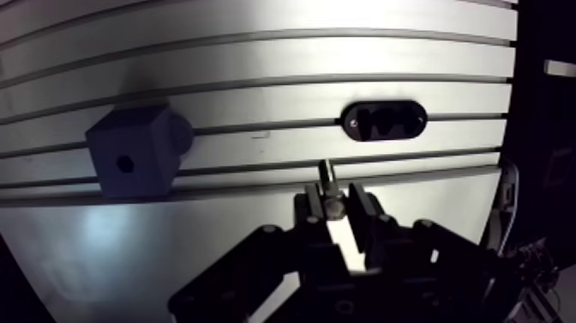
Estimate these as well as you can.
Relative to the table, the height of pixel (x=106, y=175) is 6.6 centimetres.
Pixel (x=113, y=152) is 6.7 centimetres above the table.
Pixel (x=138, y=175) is 6.7 centimetres above the table.
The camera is 34.4 centimetres above the table.
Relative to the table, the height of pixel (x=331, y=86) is 0.0 centimetres.
